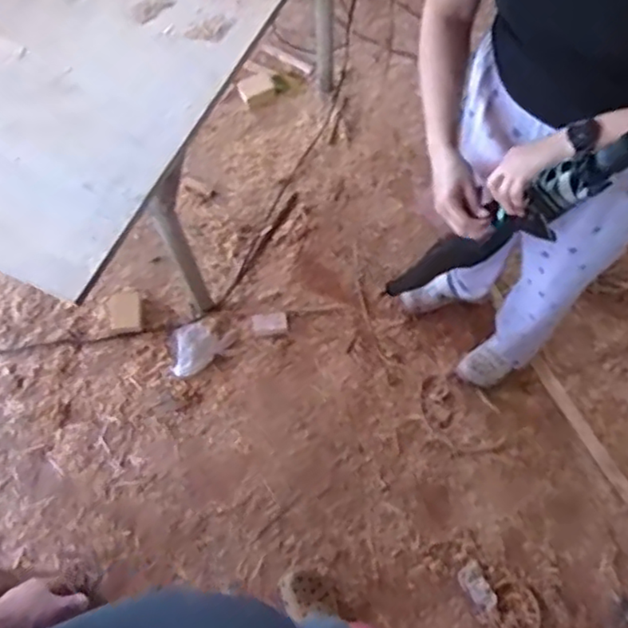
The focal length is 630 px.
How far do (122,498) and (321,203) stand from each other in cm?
96.9

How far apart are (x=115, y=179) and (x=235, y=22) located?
32.4 cm

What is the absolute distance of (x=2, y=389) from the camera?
1.62 m

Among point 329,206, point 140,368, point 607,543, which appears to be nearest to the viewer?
point 607,543

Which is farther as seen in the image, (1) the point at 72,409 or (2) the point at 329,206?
(2) the point at 329,206

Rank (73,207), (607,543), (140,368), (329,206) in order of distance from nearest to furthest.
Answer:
(73,207) → (607,543) → (140,368) → (329,206)

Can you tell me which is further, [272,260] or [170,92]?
[272,260]

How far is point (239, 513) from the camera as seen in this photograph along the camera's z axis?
59.49 inches

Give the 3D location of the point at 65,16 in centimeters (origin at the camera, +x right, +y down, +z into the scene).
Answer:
(-38.5, -46.2, 97.8)

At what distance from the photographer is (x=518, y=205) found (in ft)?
2.56

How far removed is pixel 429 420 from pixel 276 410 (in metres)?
0.39

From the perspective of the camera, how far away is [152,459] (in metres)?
1.57

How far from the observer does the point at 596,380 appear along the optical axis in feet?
5.42

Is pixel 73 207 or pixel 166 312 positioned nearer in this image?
pixel 73 207

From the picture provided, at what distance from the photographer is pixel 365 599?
1.45 metres

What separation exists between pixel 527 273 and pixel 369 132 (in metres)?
0.84

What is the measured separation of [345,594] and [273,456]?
1.179ft

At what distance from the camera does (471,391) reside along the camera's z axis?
162.3 centimetres

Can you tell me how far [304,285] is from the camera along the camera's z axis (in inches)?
69.24

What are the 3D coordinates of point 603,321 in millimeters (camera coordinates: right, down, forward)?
(791, 20, 1709)

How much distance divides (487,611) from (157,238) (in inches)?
50.91

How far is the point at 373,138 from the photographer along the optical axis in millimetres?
1901

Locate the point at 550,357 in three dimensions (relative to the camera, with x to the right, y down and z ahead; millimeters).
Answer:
(629, 117, 1667)
